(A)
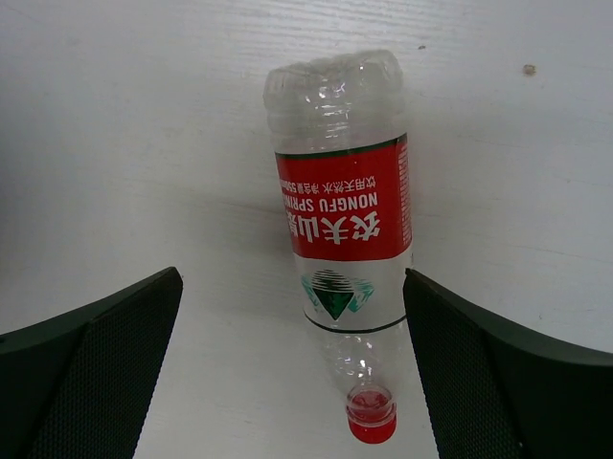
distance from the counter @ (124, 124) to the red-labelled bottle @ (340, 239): 15 centimeters
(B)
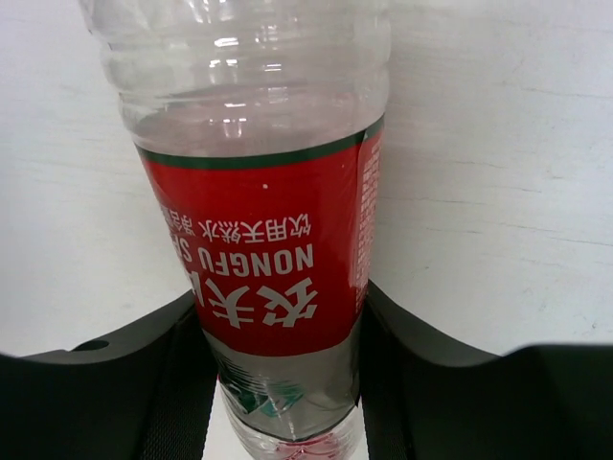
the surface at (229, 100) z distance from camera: 7 centimeters
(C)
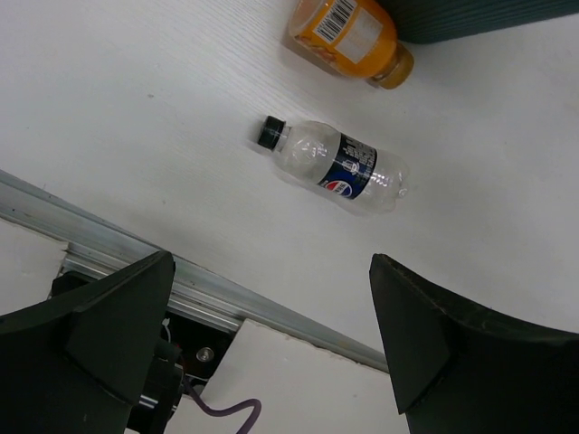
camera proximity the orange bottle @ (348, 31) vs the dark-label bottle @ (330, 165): The orange bottle
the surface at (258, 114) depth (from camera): 36 centimeters
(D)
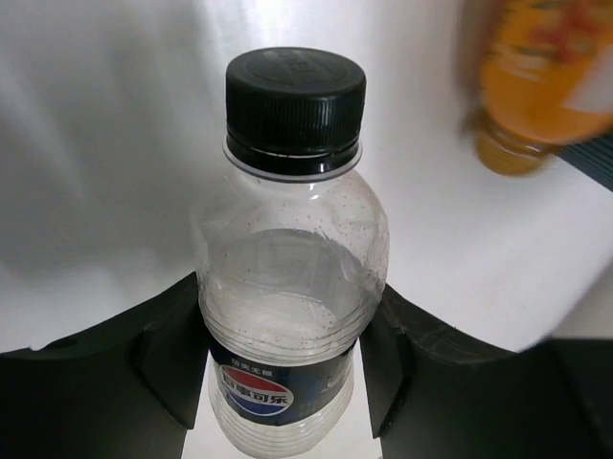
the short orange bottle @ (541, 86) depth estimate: 14 centimeters
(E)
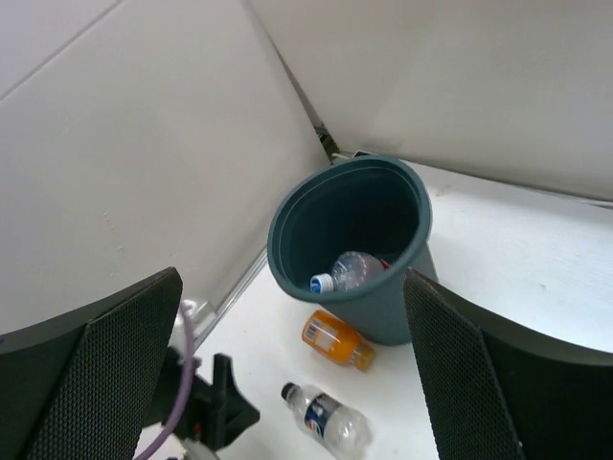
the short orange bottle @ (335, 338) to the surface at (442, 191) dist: 37 centimeters
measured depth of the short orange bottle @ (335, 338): 61 centimeters
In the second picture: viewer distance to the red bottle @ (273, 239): 8 centimeters
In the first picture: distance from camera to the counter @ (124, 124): 22 centimeters
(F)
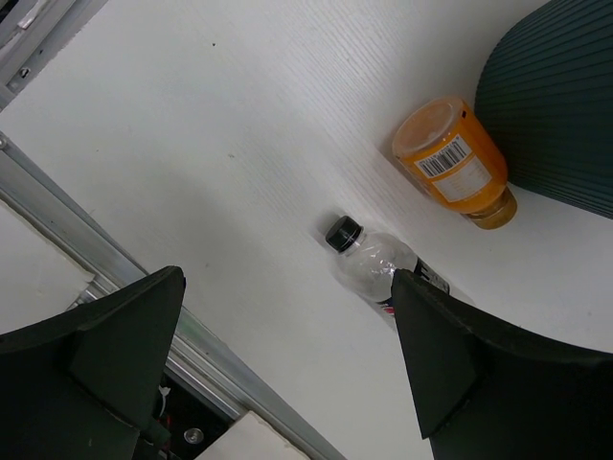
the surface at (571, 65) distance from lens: 22 centimeters
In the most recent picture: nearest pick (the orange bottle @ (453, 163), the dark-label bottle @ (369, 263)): The orange bottle
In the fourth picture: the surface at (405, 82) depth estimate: 17 centimeters
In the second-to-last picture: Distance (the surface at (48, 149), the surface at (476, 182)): 75 centimeters
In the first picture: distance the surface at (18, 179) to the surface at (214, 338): 17 centimeters
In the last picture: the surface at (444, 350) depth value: 10 centimeters
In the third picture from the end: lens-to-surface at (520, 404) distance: 4 centimeters
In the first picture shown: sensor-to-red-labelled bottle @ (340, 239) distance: 17 centimeters
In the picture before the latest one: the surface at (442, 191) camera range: 76 centimeters
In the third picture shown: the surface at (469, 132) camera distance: 41 centimeters
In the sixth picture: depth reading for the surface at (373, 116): 33 centimeters
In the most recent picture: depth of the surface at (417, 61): 32 centimeters
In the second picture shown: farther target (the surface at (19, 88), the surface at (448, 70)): The surface at (19, 88)
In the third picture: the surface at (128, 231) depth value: 38 centimeters
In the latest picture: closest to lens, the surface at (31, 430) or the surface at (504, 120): The surface at (31, 430)
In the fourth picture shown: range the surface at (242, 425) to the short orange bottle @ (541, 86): 16 centimeters
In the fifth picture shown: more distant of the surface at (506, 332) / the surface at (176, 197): The surface at (176, 197)
